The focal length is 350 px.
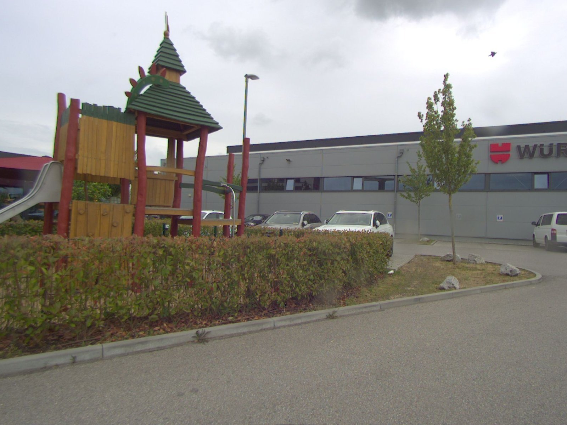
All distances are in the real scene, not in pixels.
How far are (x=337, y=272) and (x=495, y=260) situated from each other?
853 cm

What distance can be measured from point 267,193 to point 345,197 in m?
7.23

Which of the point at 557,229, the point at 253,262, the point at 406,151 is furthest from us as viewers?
the point at 406,151

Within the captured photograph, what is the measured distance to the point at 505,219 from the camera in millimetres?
22913

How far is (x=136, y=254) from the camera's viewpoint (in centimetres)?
400

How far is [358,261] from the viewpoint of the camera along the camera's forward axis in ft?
22.0

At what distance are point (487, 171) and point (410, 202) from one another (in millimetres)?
5351

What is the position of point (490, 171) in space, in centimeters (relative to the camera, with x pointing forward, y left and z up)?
(2346, -1404, 269)

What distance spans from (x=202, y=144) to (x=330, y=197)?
21.6m

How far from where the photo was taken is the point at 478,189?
23683mm

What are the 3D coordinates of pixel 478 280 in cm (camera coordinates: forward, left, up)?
(819, -463, -154)

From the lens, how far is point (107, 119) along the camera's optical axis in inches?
253

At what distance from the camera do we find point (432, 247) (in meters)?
16.3

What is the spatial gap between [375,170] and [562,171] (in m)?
11.6

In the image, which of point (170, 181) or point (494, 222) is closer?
point (170, 181)

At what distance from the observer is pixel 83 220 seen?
6233 mm

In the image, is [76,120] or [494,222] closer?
[76,120]

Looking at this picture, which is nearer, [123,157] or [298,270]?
[298,270]

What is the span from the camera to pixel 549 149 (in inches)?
863

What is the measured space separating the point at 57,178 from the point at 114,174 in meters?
0.89

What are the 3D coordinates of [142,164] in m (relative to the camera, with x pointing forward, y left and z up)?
(6.87, 2.76, 0.90)

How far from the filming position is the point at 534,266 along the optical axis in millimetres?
10884

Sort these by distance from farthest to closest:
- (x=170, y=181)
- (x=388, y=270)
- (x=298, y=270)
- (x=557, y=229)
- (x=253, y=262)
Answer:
(x=557, y=229) → (x=388, y=270) → (x=170, y=181) → (x=298, y=270) → (x=253, y=262)
